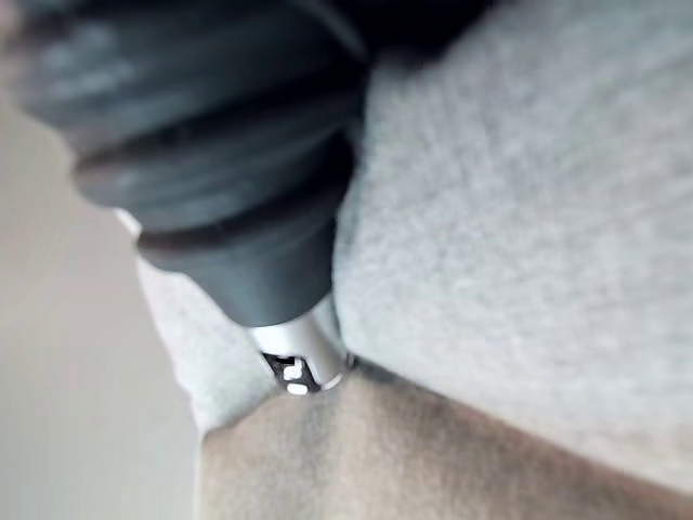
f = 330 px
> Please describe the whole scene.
A dark grey, ribbed part comes in from the top left and ends in a silver tip with a black and white marking. Pale grey fabric bulges around it, with brownish fabric below. A plain, pale beige-grey surface is visible on the left.
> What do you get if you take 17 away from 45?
28
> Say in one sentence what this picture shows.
A blurry close-up shows a dark ribbed part with a silver tip up against pale grey and brownish fabric.
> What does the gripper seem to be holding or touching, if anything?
Apparently soft grey and brown fabric
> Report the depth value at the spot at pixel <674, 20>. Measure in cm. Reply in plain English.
From the viewpoint of this photo, the spot at pixel <674, 20> is 3.8 centimeters away.
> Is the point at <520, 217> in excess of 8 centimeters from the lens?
No.
